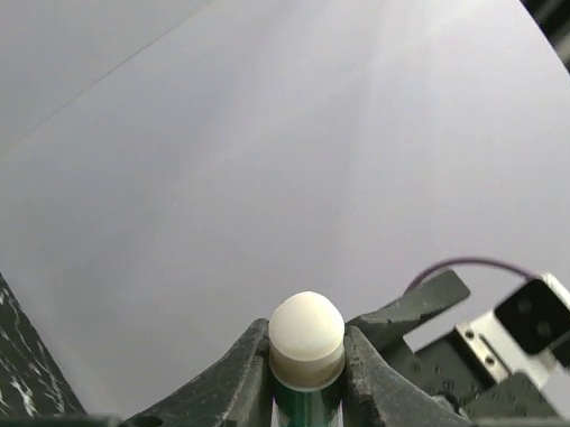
**Grasp planning: width of the small white ribbed cap located at column 304, row 319 (inches)? Leave out the unit.**
0.7

**Could you estimate how far the glue stick located at column 308, row 359 is from the camera (inches)? Leave out the unit.**
4.5

